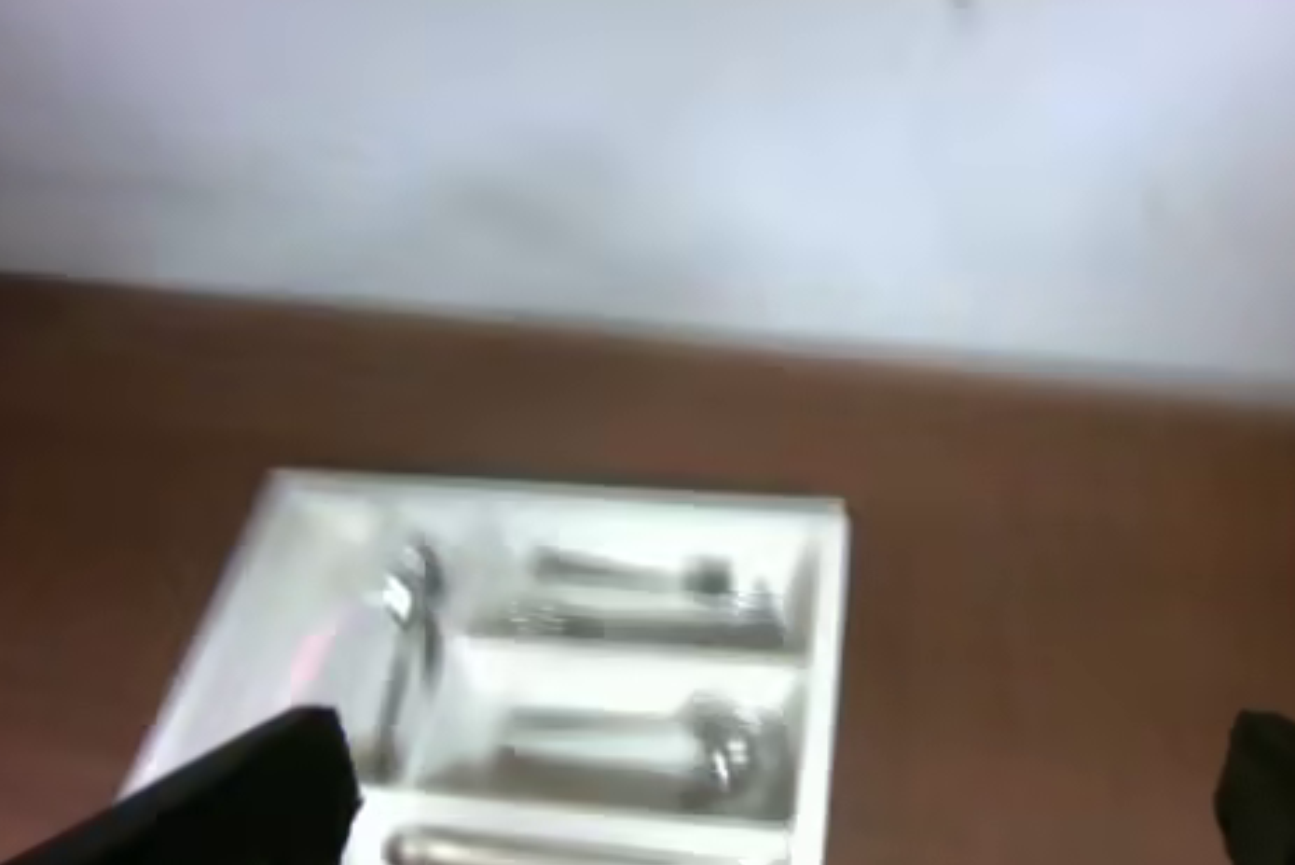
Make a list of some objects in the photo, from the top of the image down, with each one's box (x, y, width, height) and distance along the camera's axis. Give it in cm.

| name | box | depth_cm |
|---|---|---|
| silver metal utensil | [372, 535, 76, 246] | 67.4 |
| silver metal utensil | [503, 593, 283, 56] | 65.5 |
| silver metal utensil | [503, 694, 286, 121] | 59.8 |

